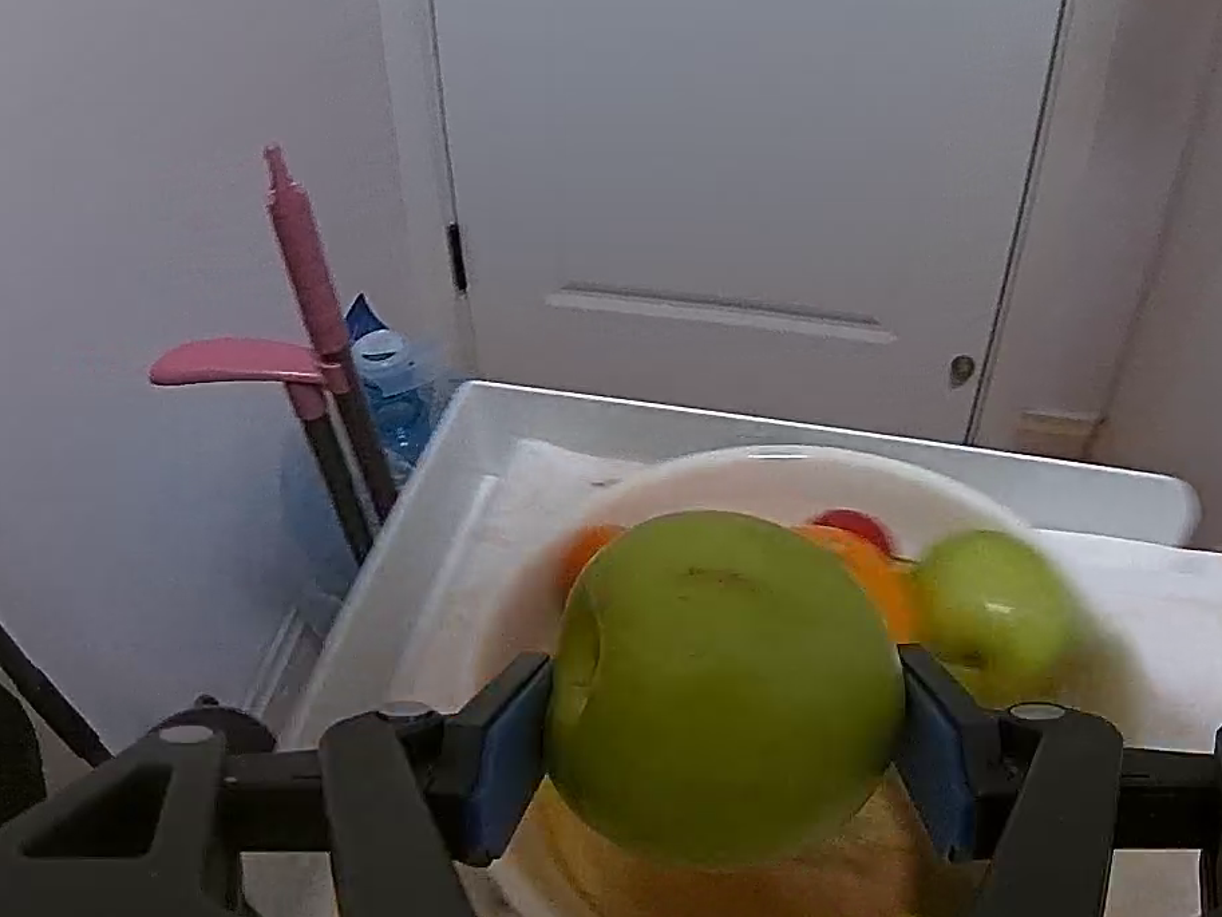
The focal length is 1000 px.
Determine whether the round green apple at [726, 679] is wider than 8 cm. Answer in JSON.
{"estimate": false}
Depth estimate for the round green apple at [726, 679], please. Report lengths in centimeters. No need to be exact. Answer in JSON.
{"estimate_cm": 12}
